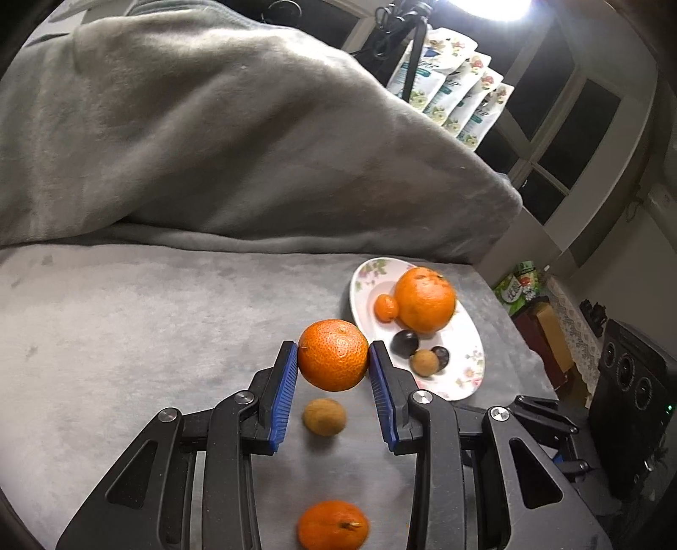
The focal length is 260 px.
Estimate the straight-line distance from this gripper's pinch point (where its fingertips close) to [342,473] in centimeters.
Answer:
10.0

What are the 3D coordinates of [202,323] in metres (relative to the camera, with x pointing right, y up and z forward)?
(-0.100, -0.033, 0.178)

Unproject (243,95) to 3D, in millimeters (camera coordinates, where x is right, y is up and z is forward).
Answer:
(-64, 134, 144)

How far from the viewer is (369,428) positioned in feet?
0.59

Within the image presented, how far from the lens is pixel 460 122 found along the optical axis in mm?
427

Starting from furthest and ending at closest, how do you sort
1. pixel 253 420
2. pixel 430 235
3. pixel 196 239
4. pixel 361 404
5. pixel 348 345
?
pixel 430 235 > pixel 196 239 > pixel 361 404 > pixel 348 345 > pixel 253 420

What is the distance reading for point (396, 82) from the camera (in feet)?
1.22

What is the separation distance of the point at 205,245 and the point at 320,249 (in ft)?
0.44

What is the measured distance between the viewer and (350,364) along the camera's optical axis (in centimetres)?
11.1

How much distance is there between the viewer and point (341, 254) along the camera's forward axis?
1.061ft

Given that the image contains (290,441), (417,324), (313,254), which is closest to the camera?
(290,441)

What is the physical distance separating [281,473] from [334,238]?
0.26 meters

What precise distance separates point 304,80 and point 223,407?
8.48 inches

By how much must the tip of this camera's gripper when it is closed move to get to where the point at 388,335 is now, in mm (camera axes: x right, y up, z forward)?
(57, -21, 127)

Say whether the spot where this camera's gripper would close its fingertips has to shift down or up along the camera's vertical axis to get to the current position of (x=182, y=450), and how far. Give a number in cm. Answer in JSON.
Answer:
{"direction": "down", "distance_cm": 2.0}

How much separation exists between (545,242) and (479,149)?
95.2 centimetres

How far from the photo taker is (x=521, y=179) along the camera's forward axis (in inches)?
59.84

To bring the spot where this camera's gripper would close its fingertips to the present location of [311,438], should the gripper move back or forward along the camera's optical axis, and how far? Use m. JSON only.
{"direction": "forward", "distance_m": 0.026}

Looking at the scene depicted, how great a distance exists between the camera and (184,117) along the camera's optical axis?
0.13 meters

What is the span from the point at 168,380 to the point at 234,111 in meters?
0.19

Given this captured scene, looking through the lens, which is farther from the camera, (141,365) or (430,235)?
(430,235)

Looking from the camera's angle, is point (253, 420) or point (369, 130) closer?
point (253, 420)

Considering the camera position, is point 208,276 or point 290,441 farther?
point 208,276

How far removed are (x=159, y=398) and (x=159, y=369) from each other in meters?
0.02

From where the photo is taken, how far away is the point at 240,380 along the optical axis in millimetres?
164

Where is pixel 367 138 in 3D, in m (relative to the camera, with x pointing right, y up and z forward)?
(0.031, 0.131, 0.212)

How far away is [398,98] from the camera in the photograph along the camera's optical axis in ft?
0.68
